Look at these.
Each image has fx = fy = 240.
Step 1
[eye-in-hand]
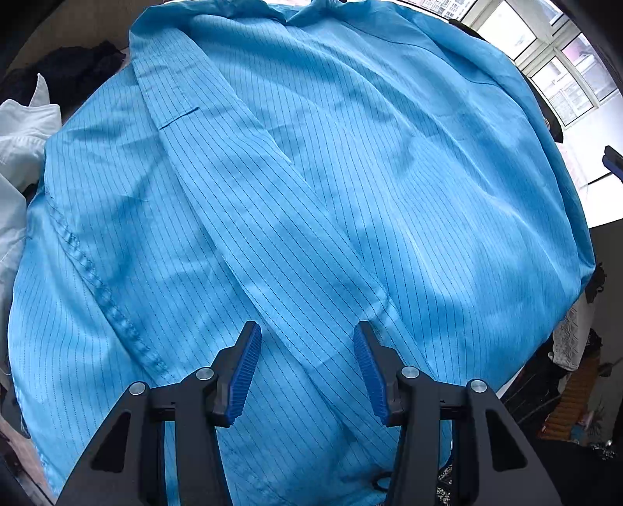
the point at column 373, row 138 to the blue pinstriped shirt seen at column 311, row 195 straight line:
84 mm
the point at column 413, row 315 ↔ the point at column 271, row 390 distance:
91 mm
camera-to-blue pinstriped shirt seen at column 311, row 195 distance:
131 mm
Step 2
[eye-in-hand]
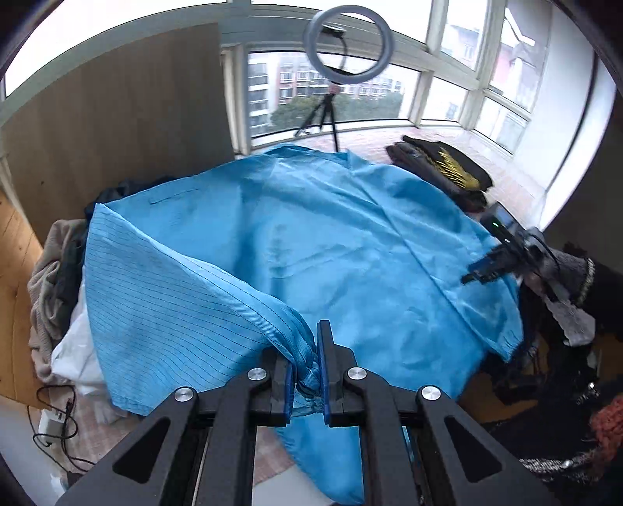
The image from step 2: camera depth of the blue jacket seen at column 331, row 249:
403 mm
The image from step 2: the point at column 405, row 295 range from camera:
359 mm
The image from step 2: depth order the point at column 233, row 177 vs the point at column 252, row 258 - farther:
The point at column 233, row 177
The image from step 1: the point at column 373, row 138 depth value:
165 mm
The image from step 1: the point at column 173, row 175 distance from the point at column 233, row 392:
139 mm
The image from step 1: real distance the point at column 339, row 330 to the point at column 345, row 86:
199 mm
